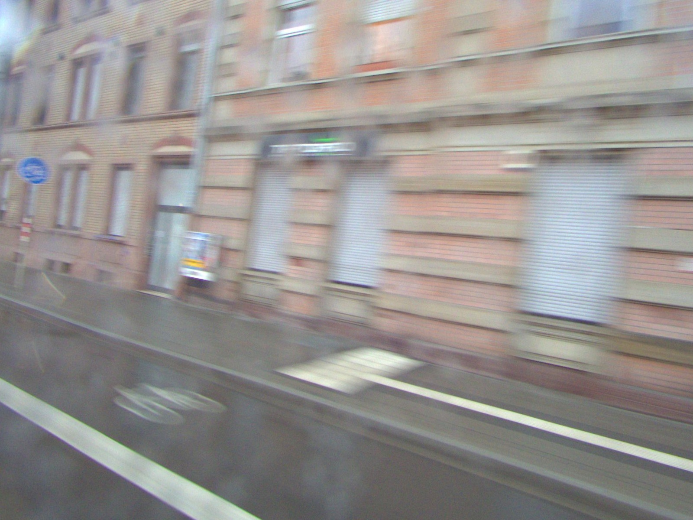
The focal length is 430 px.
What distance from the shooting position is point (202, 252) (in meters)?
9.86

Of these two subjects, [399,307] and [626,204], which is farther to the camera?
[399,307]

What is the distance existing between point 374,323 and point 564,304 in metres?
3.25

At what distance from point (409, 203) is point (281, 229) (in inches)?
126

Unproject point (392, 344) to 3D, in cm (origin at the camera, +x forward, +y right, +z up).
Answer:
(738, 81, -142)

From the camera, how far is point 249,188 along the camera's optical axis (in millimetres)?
9737

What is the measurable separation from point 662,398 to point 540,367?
4.93 ft

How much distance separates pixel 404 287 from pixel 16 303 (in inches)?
291

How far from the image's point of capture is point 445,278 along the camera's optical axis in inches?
270

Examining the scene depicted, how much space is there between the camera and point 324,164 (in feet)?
28.3

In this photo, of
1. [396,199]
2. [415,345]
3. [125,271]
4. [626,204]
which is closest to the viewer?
[626,204]

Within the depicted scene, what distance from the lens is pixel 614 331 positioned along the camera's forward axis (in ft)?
18.3

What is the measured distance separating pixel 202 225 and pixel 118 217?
153 inches

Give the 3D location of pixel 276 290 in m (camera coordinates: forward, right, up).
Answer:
(9.26, -1.48, -0.64)

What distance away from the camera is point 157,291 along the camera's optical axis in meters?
11.6

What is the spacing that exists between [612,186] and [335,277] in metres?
5.05

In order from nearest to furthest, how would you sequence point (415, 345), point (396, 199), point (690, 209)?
point (690, 209) → point (415, 345) → point (396, 199)

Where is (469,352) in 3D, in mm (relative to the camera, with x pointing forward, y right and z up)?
(6537, 1932, -1399)

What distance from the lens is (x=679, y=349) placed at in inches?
200

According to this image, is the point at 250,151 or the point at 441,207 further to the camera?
the point at 250,151

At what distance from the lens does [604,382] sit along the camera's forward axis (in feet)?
18.2

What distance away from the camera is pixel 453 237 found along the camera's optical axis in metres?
6.89

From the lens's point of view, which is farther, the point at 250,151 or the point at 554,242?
the point at 250,151
